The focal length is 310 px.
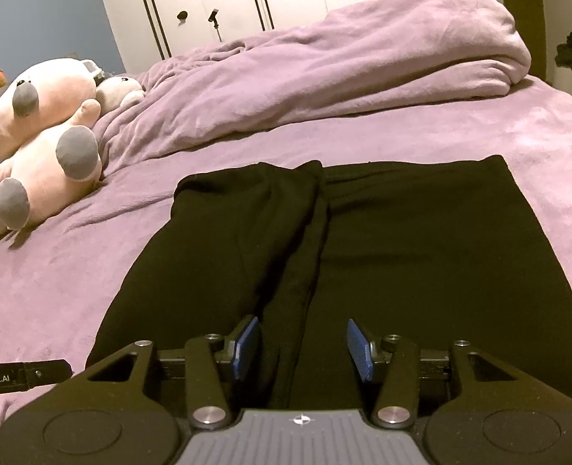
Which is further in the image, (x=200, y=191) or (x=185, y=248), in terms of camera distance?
(x=200, y=191)

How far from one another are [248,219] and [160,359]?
0.16 metres

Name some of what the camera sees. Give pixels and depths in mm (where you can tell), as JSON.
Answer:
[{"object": "blue wall", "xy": [26, 16]}, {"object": "rumpled duvet", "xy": [339, 66], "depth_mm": 468}]

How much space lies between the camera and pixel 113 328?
150 millimetres

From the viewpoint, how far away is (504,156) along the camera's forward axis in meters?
0.26

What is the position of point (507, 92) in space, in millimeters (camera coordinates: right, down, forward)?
(410, -272, 433)

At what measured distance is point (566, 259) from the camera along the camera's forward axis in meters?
0.16

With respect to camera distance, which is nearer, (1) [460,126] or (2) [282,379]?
(2) [282,379]

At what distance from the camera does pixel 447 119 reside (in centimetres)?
38.5

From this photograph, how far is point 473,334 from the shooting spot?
0.444ft

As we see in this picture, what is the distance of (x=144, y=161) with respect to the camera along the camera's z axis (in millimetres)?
602

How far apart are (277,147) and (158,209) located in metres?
0.19

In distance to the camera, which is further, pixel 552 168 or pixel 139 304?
pixel 552 168

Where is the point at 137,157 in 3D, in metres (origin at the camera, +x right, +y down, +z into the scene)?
(-0.328, -0.167, 0.617)

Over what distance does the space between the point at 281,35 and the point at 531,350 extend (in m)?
0.87

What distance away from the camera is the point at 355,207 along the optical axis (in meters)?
0.24

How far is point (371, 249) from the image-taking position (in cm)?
20.7

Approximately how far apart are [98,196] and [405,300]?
56.3 centimetres
